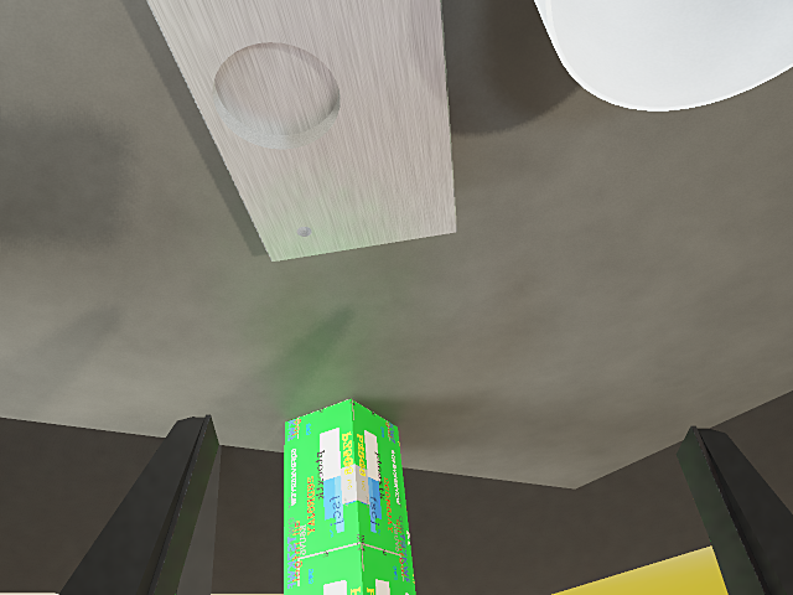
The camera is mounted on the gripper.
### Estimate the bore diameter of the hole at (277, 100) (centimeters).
3.7 centimeters

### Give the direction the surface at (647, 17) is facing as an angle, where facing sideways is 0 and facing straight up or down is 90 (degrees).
3 deg

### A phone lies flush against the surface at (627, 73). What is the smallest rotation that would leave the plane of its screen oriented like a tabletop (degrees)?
89 deg

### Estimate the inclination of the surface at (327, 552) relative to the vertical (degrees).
0 deg

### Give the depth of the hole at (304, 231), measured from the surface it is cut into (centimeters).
0.4 centimeters

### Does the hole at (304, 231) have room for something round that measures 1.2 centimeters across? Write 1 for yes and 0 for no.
0

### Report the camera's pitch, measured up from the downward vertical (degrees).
55 deg

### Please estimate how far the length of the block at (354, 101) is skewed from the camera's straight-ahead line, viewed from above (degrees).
3 deg

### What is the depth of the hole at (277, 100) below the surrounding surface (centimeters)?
0.7 centimeters

